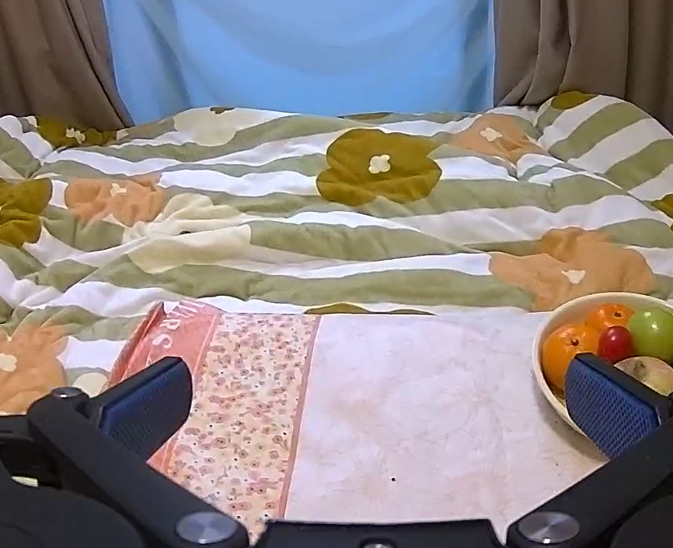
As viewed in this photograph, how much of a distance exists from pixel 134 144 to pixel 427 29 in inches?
35.19

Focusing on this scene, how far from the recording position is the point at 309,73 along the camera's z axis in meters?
1.647

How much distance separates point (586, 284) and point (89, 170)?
110.7cm

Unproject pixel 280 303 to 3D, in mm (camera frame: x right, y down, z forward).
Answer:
(-94, 50, 964)

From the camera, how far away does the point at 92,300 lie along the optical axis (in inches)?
39.00

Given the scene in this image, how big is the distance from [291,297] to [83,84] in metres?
1.059

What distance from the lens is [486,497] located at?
1.388ft

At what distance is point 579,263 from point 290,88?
3.508ft

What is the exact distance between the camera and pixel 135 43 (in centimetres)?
160.4

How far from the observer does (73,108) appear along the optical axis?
1589 mm

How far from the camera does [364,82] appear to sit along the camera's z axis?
65.21 inches

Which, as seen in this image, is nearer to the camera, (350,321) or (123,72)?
(350,321)

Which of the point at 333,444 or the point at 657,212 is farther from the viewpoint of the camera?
the point at 657,212

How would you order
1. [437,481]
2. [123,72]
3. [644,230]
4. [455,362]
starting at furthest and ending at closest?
[123,72]
[644,230]
[455,362]
[437,481]

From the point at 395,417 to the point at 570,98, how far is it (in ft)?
3.733

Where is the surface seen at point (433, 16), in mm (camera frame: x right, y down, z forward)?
(274, -743, 1550)

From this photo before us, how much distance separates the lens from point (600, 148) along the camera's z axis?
1219 mm

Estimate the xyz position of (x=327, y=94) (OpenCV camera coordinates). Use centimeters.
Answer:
(-3.1, -53.2, 167.6)

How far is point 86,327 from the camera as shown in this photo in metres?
0.946

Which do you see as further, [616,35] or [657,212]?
[616,35]

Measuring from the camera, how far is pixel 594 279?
89.0 cm

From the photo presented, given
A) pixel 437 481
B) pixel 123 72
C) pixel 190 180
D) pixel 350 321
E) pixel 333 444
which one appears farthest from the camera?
pixel 123 72

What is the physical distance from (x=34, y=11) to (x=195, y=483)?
1525 millimetres
